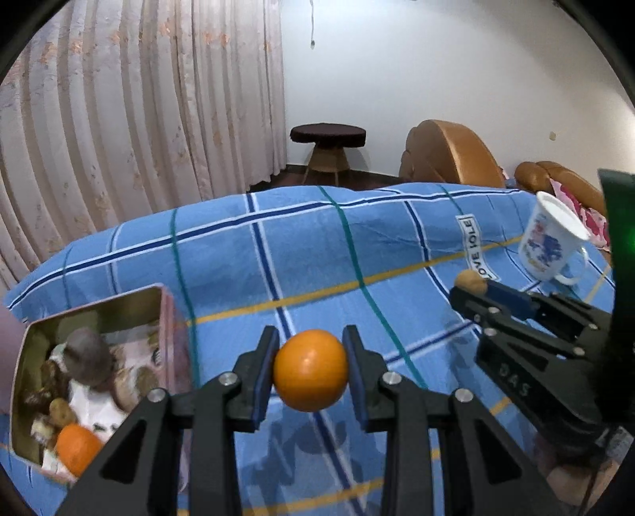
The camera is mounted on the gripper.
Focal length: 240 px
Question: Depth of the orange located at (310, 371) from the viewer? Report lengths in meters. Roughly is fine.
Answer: 0.09 meters

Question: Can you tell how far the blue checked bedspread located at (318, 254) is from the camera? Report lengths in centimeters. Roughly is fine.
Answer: 21 centimeters

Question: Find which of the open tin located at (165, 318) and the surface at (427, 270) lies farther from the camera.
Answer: the surface at (427, 270)

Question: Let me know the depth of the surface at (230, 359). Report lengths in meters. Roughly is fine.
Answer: 0.17 meters

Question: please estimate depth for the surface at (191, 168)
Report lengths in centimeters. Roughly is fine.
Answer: 104 centimeters

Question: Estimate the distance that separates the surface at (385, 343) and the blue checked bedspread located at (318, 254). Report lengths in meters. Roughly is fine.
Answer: 0.09 meters

